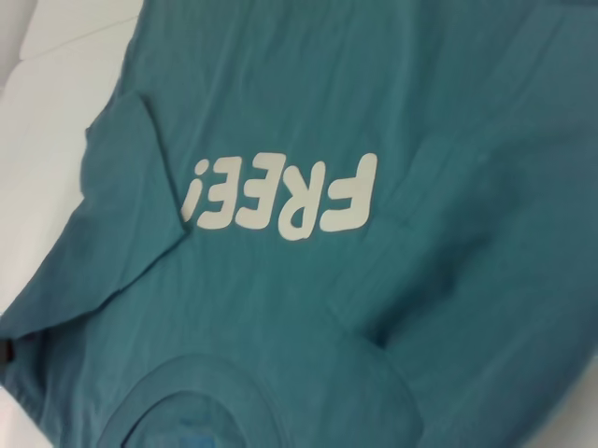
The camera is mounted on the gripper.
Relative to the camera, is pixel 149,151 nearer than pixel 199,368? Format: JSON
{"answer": false}
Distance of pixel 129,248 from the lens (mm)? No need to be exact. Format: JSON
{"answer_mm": 461}
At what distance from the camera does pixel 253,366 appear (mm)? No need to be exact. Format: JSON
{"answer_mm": 338}
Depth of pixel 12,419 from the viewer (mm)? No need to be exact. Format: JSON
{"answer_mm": 488}
